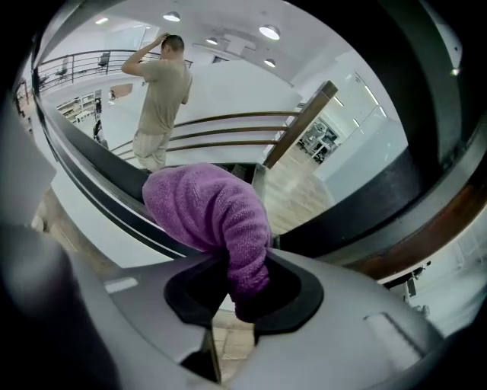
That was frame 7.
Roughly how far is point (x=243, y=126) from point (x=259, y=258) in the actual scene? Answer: 1.47 m.
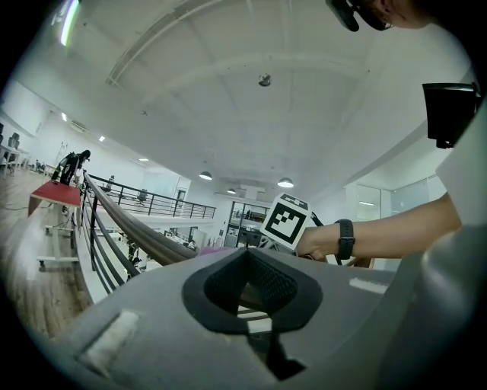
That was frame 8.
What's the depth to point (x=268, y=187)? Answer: 6.90 m.
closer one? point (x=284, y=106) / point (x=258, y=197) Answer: Point (x=284, y=106).
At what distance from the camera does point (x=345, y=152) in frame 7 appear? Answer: 2.05 m.
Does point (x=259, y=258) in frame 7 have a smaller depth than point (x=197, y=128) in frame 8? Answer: Yes.
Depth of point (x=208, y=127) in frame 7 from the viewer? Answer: 1.35 m.
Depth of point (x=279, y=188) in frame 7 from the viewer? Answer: 1.38 m.
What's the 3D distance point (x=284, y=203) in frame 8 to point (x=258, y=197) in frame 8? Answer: 6.98 m.
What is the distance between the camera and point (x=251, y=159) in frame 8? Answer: 4.83 m.
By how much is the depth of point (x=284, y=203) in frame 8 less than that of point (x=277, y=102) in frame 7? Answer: 0.89 m.
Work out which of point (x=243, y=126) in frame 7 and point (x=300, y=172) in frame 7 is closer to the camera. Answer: Point (x=243, y=126) in frame 7.
